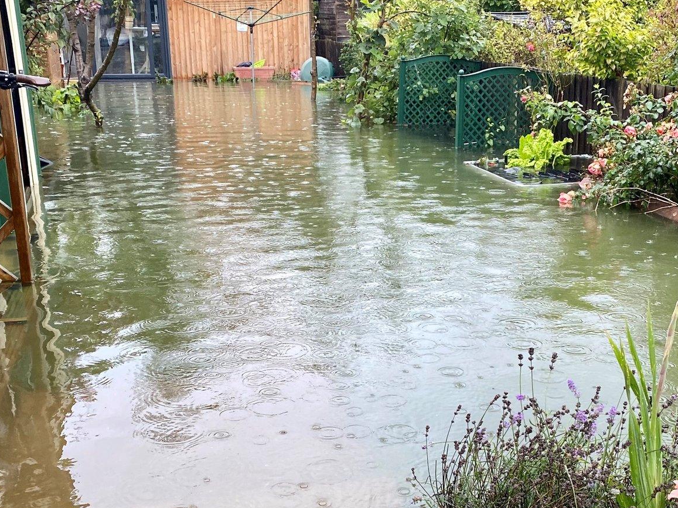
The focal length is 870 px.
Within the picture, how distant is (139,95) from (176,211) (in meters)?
12.1

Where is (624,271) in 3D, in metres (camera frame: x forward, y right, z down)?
(5.66, 1.89, 0.12)

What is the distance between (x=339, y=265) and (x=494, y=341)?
170 cm

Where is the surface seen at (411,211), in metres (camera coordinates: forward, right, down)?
(7.54, 0.63, -0.37)

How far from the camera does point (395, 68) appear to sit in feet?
45.2

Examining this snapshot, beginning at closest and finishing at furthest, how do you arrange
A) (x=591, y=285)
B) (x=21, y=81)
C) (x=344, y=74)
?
(x=21, y=81) < (x=591, y=285) < (x=344, y=74)

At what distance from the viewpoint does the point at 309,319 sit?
15.7 ft

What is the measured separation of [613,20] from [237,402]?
7.37 metres

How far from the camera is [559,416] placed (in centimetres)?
265

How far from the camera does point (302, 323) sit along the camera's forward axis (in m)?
4.73

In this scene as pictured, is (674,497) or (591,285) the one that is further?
(591,285)

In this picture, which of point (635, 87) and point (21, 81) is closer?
point (21, 81)

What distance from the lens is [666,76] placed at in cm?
853

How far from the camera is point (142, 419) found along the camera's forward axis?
3.62 metres

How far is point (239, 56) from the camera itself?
2305cm

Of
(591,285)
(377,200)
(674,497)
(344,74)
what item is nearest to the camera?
(674,497)

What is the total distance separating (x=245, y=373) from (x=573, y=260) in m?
2.82

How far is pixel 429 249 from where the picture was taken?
20.5 ft

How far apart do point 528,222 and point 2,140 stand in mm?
4069

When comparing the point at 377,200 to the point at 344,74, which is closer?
the point at 377,200

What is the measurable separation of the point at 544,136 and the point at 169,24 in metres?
15.5

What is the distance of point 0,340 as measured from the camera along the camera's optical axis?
4.52 meters

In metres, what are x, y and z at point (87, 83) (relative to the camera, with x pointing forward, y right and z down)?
(14.62, -4.16, -2.82)
